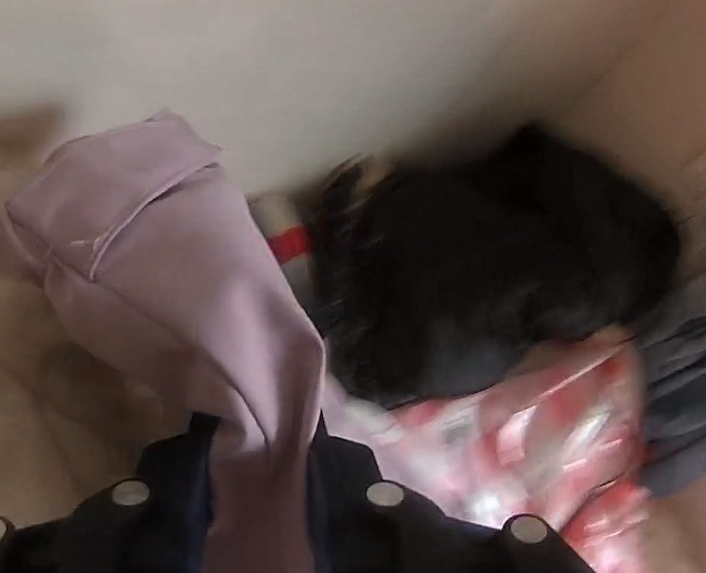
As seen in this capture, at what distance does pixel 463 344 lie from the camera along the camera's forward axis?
39.8 cm

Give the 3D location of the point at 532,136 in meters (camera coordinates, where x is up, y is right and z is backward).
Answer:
(0.200, 0.253, -0.592)

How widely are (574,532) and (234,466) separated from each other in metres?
0.627

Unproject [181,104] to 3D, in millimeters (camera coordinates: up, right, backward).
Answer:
(110, -98, -253)

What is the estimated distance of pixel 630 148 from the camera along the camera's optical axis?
2.511ft

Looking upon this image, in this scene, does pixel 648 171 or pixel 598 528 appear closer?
pixel 598 528

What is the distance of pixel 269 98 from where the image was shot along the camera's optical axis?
0.977 ft

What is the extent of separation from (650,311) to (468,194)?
0.503 meters

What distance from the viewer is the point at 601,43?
0.614m

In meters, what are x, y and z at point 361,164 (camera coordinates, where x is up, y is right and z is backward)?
(0.114, 0.010, -0.435)

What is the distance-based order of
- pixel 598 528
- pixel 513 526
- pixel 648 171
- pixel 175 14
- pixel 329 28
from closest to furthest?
pixel 513 526 → pixel 175 14 → pixel 329 28 → pixel 598 528 → pixel 648 171

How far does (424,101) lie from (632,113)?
0.606 metres

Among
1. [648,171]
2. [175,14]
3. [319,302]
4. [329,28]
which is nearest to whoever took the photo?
[175,14]

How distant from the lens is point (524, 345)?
449 mm

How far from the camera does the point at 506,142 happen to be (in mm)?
627

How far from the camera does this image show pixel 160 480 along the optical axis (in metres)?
0.081

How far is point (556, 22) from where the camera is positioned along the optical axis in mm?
464

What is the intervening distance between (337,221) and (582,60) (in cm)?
52.9

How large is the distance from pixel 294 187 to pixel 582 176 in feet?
1.204

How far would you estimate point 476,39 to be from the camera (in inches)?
15.44

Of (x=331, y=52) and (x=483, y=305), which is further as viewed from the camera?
(x=483, y=305)

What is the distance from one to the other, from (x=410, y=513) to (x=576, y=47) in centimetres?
69.6

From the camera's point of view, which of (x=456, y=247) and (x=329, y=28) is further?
(x=456, y=247)
